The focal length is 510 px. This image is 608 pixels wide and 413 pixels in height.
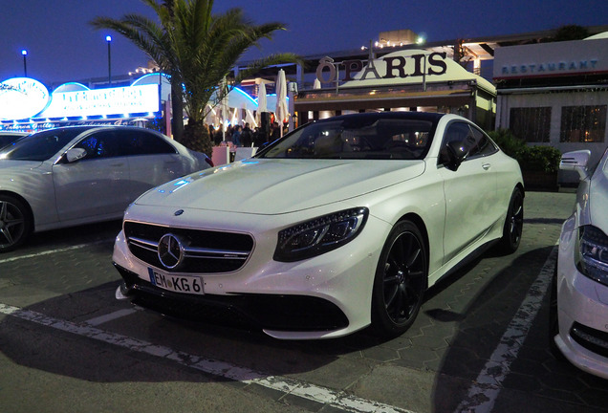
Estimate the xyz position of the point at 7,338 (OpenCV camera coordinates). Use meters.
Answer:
(-1.97, 0.88, 3.38)

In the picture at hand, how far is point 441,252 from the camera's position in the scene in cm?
364

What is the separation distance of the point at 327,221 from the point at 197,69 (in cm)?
1023

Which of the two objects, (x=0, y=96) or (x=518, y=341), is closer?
(x=518, y=341)

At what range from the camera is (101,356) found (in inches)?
122

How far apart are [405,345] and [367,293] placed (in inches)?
23.9

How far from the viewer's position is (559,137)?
1545cm

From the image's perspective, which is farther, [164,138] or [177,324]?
[164,138]

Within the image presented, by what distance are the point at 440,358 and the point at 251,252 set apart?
1.29 metres

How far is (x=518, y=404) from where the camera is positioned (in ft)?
8.12

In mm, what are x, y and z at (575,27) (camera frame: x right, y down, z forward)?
(10780, -7105, 20250)

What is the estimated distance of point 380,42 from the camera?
154ft

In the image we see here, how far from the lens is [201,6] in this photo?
1170 centimetres

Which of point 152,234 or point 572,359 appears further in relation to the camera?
point 152,234

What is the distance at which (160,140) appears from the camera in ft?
24.7

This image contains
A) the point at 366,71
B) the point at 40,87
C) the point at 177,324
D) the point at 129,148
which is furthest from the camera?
the point at 40,87

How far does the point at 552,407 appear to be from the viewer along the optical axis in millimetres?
2445

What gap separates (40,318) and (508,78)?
50.8 feet

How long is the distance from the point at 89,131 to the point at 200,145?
6.04 m

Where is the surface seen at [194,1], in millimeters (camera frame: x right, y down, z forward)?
(-2538, -4754, 11844)

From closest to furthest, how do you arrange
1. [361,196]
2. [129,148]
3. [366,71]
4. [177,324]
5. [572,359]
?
[572,359], [361,196], [177,324], [129,148], [366,71]

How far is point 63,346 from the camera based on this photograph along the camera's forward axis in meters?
3.25

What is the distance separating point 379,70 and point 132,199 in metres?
14.2
